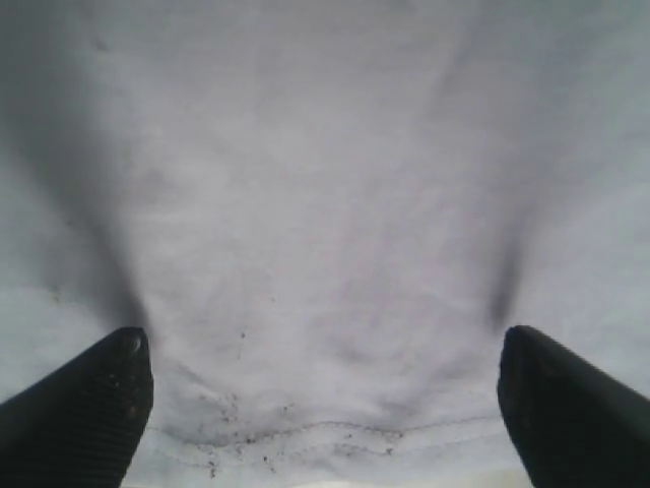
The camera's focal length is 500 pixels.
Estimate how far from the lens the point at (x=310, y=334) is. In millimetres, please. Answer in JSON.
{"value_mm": 132}
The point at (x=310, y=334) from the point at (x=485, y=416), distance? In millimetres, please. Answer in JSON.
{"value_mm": 59}
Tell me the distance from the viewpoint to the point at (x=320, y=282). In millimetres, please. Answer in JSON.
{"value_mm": 126}
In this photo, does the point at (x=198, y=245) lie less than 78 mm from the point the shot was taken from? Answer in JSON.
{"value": false}
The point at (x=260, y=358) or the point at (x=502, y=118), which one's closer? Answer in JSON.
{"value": "point at (x=502, y=118)"}
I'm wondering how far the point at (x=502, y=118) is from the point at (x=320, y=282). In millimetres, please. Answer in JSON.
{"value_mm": 58}
